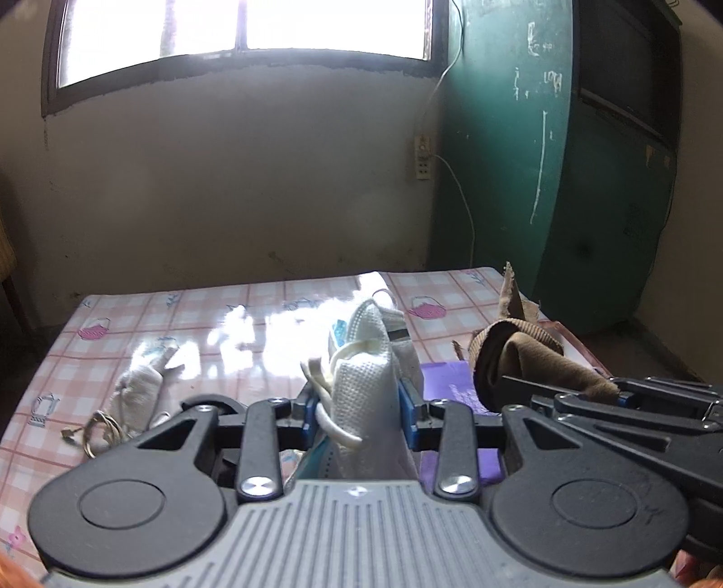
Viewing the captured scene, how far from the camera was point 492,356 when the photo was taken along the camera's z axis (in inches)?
6.29

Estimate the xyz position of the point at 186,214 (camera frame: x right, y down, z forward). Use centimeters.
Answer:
(-57.2, -31.0, 97.3)

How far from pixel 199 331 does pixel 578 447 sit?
20.05 inches

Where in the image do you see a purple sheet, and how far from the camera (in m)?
(452, 385), 0.308 m

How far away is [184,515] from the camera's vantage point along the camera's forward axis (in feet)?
0.160

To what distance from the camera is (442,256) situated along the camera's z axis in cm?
126.3

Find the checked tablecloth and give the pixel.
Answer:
(217, 317)

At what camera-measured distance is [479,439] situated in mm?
90

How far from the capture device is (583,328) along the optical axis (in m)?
0.996

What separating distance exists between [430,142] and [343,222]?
0.432 metres

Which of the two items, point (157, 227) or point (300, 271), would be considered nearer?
point (157, 227)

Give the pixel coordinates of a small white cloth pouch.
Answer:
(136, 394)

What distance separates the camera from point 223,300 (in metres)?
0.549

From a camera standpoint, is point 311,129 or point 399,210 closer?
point 311,129

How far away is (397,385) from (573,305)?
1.012 m

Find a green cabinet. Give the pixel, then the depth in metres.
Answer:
(565, 158), 0.625 metres

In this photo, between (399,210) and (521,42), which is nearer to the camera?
(521,42)

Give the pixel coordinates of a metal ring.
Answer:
(97, 434)

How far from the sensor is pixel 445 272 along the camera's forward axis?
2.182 feet

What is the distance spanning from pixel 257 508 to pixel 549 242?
0.868m

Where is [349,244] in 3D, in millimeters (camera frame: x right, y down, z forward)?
(-43, -239, 1233)

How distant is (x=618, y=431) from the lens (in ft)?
0.248
